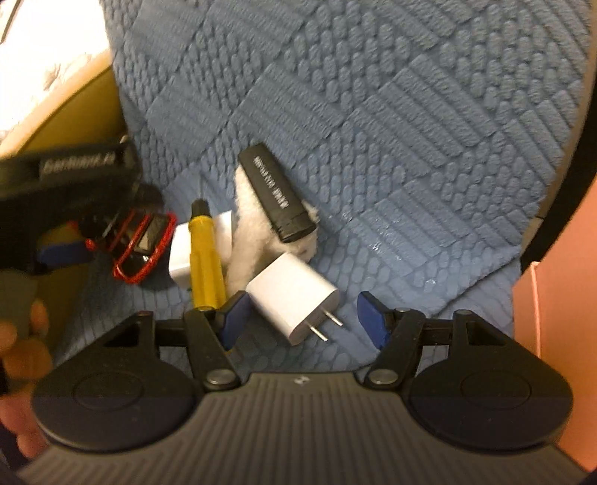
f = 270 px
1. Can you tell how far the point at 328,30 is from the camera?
approx. 12.4 centimetres
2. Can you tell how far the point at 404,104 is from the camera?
approx. 13.8 centimetres
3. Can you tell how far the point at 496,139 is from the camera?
approx. 12.3 centimetres
